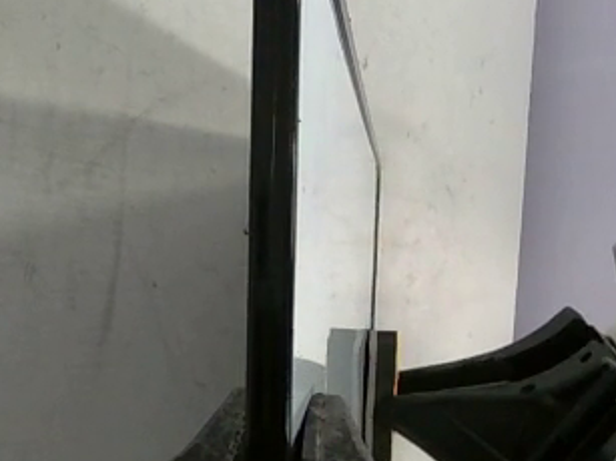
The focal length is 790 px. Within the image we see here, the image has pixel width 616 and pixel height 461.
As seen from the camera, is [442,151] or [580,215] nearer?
[442,151]

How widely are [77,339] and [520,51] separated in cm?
62.9

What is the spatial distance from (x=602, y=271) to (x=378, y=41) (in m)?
0.456

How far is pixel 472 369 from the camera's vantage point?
17.48 inches

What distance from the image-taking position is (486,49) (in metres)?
0.711

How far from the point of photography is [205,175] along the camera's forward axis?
363mm

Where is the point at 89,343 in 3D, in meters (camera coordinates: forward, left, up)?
(0.302, 0.084, -0.044)

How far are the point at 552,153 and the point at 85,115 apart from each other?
0.677 metres

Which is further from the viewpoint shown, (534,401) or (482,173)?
(482,173)

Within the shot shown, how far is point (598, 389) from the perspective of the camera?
385 mm

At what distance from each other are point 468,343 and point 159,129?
443mm

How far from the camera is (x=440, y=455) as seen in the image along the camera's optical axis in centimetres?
41.5

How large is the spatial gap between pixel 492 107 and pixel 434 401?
1.281 ft

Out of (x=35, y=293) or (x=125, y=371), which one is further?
(x=125, y=371)

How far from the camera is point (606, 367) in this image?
0.385 meters

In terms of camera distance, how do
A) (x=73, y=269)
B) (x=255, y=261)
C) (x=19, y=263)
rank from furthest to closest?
(x=73, y=269) > (x=19, y=263) > (x=255, y=261)

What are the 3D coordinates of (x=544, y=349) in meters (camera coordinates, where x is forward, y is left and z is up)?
(0.439, -0.134, -0.068)

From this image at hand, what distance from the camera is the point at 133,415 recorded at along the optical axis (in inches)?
12.68

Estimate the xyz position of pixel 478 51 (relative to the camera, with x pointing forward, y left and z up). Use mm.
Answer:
(688, -145, 151)

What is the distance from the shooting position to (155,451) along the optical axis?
1.099ft

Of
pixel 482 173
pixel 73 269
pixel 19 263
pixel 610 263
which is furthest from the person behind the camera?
pixel 610 263

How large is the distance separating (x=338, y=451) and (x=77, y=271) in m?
0.211

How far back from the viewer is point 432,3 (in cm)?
59.4
